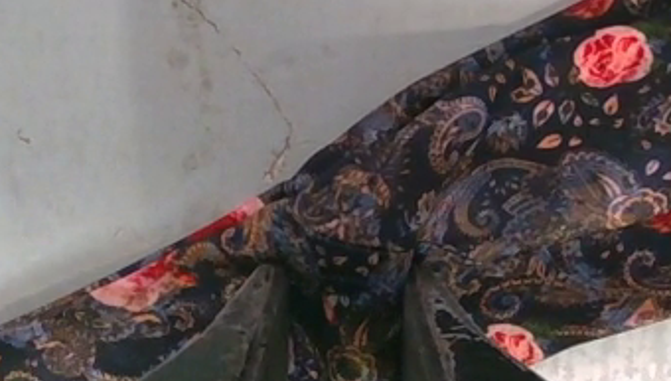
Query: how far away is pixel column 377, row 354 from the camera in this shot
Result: Approximately 149 mm.
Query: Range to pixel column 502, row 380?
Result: Somewhere near 92 mm.
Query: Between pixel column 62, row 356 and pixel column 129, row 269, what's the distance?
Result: 20 mm
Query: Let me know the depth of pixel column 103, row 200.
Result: 152 mm.
